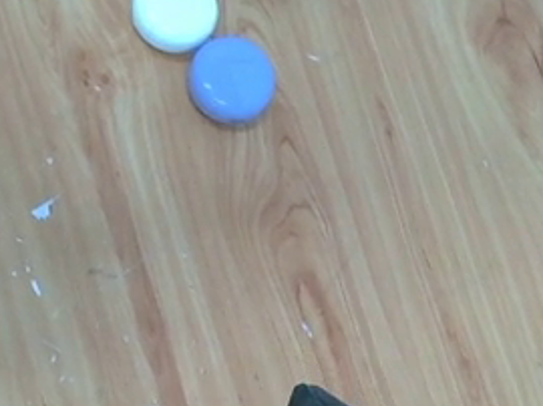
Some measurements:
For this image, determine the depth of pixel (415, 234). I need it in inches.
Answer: 19.2 inches.
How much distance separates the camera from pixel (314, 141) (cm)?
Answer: 47.9 centimeters.
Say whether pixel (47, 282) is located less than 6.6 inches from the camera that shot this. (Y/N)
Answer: N.
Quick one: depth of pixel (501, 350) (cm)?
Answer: 48.6 centimeters.
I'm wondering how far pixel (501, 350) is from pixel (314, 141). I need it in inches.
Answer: 6.5 inches.
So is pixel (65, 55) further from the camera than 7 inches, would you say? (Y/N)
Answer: Y.
